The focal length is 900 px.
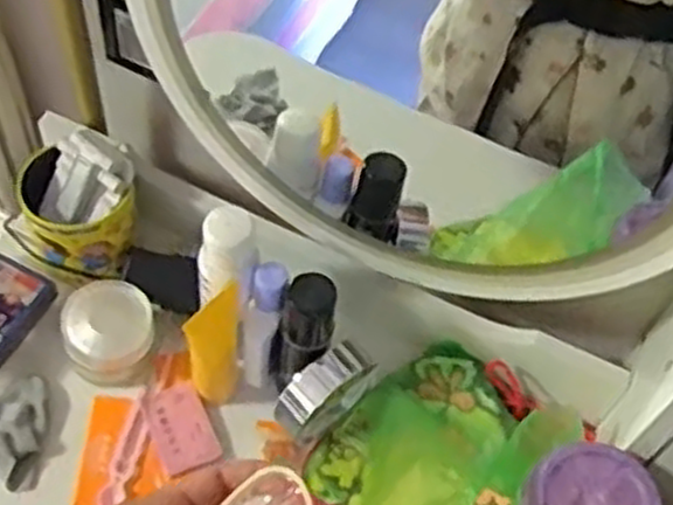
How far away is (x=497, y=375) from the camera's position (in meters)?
0.691

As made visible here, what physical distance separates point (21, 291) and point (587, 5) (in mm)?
578

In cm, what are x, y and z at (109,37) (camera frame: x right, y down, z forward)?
(-18.2, -17.2, 71.4)

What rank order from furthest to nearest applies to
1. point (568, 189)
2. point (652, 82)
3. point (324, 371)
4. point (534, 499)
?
point (652, 82) > point (568, 189) > point (324, 371) > point (534, 499)

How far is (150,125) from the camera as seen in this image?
0.780 metres

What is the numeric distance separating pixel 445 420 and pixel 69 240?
0.318 meters

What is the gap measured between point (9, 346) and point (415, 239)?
333mm

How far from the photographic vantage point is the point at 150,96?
2.517ft

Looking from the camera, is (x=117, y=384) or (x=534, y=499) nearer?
(x=534, y=499)

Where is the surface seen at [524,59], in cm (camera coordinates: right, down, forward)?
(19.2, -19.8, 92.6)

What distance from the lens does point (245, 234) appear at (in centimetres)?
60.6

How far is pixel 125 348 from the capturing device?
0.674m

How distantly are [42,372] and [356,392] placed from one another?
9.86 inches

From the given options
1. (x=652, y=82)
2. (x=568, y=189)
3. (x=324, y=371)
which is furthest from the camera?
(x=652, y=82)

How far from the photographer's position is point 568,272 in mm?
586

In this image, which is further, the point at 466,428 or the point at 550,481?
the point at 466,428

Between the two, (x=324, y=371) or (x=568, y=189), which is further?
(x=568, y=189)

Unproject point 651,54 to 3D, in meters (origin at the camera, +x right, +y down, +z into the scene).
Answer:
(0.300, -0.189, 0.866)

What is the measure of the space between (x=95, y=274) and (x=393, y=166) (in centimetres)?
25.5

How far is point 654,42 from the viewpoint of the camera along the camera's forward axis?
0.858 meters

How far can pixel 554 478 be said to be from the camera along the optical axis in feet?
1.790

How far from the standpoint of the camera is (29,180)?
71.8 cm

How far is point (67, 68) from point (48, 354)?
23.5cm
